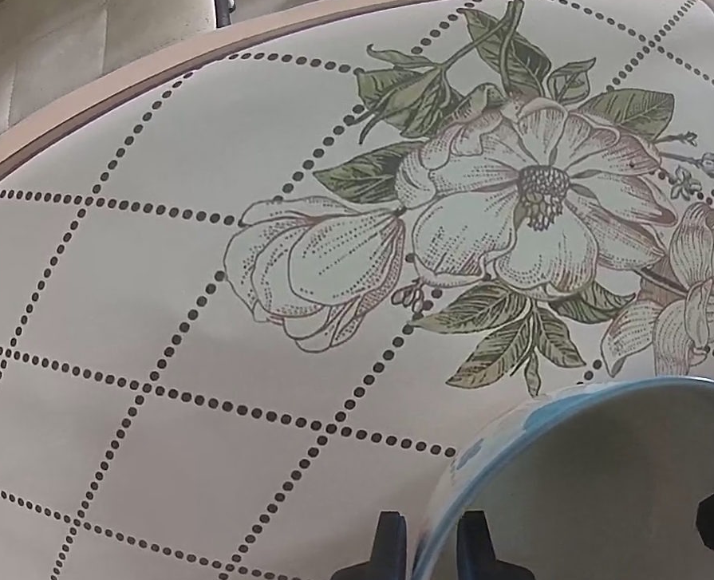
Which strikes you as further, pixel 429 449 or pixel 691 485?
pixel 429 449

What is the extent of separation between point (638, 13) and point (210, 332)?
20.1 cm

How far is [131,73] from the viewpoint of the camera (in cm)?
16.8

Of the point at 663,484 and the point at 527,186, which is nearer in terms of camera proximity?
the point at 663,484

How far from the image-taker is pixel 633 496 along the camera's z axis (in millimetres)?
120

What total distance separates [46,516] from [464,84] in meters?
0.216

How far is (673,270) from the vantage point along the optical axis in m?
0.150

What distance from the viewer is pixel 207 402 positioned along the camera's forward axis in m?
0.148

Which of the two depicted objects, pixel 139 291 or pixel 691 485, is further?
pixel 139 291

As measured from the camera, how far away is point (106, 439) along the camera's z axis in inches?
5.81

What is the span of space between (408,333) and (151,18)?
52.0cm

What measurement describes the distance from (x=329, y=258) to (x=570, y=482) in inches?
3.89

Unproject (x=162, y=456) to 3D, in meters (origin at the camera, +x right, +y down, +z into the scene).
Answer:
(-0.067, 0.052, 0.148)

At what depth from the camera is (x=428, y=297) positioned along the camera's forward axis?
0.490 feet

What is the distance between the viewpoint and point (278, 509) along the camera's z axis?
0.147 m

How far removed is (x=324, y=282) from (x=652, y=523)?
0.127 metres

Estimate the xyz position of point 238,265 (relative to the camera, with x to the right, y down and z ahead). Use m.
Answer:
(-0.037, -0.009, 0.150)

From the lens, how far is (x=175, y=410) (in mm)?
148

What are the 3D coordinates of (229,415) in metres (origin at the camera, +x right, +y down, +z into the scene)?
(-0.041, 0.038, 0.148)

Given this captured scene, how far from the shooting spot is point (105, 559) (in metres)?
0.146

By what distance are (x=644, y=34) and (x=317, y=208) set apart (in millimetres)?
145
